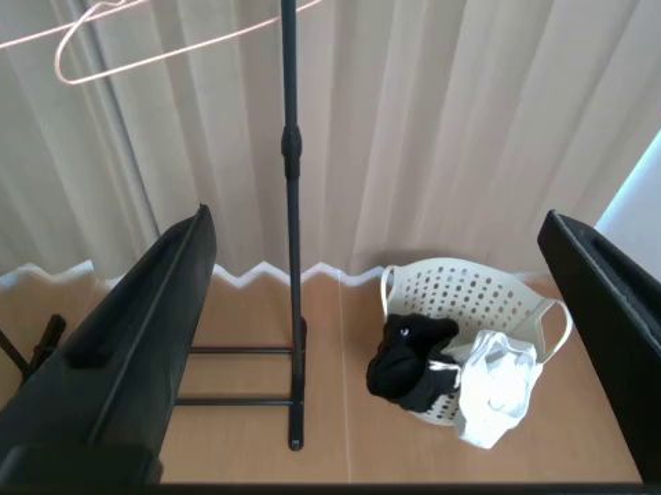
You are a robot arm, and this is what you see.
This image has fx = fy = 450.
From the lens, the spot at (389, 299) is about 1110 mm away.
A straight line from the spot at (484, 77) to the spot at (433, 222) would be 469 mm long.
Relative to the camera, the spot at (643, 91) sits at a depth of 1065 mm.
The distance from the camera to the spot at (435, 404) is 1127 mm.
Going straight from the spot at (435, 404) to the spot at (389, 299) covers 300 mm.
